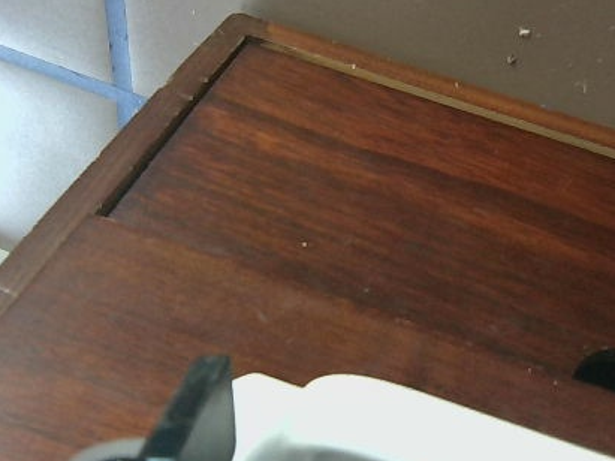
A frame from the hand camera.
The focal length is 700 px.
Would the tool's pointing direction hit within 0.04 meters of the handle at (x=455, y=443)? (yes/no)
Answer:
yes
